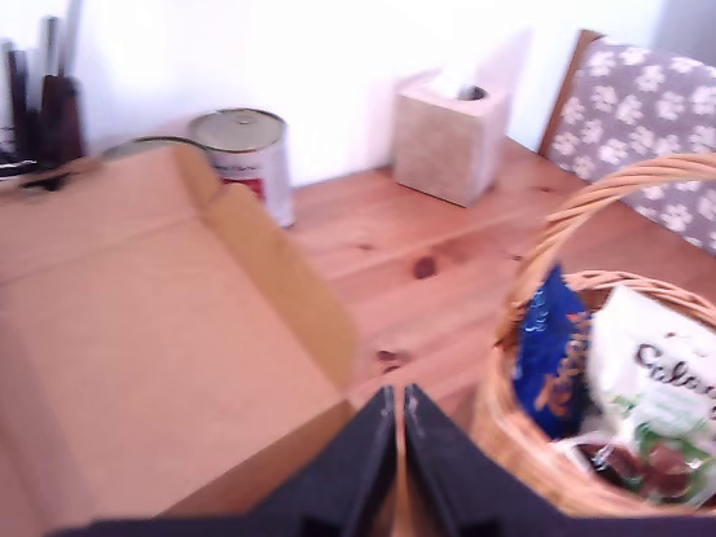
| the spot at (135, 80) camera distance (mm) | 593 |
| the spot at (30, 124) distance from lens (mm) | 467 |
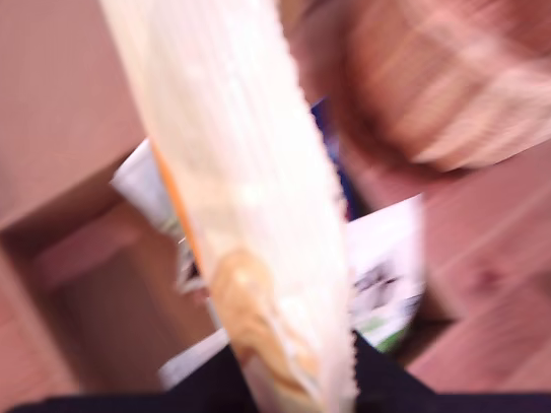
| the spot at (296, 207) camera distance (mm) | 72 |
| the spot at (255, 26) distance from lens (mm) | 70 |
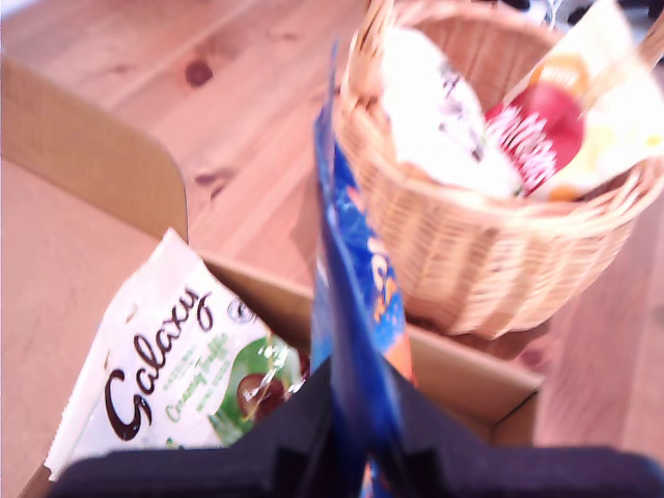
| the spot at (29, 438) camera distance (mm) | 259 |
| the spot at (606, 180) distance from lens (mm) | 259 |
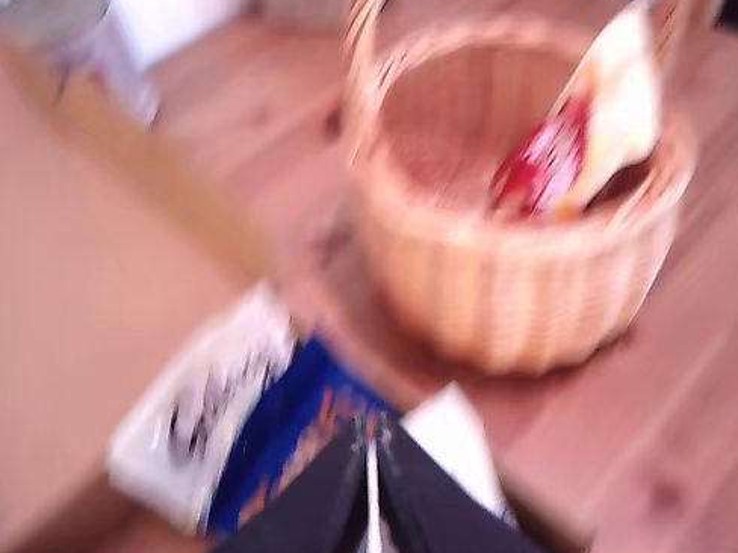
| the spot at (132, 142) camera distance (mm) | 374 |
| the spot at (601, 535) distance from lens (mm) | 363 |
